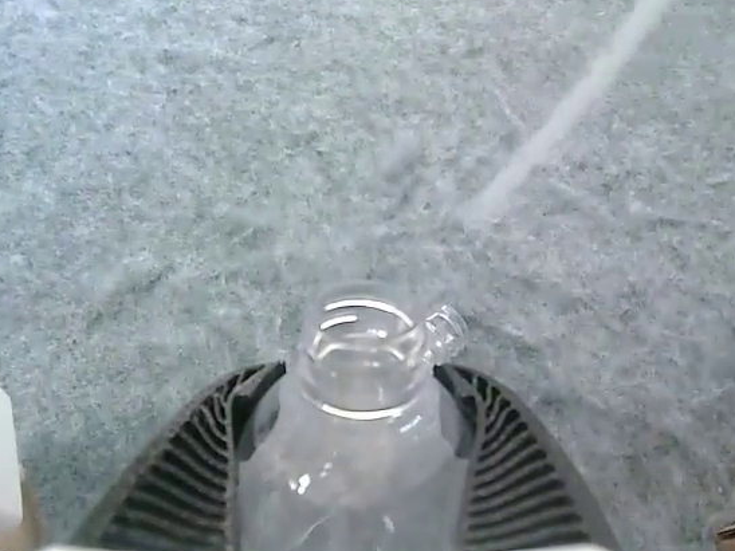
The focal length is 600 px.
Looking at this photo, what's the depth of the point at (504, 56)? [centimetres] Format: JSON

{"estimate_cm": 31.1}

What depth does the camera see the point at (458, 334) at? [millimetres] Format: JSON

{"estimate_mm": 227}

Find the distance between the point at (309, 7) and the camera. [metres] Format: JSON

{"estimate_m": 0.308}

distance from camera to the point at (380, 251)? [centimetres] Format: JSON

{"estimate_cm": 24.5}

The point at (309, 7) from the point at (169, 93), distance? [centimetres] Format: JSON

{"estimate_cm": 8.9}

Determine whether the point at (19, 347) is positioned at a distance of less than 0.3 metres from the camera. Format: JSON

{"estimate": true}

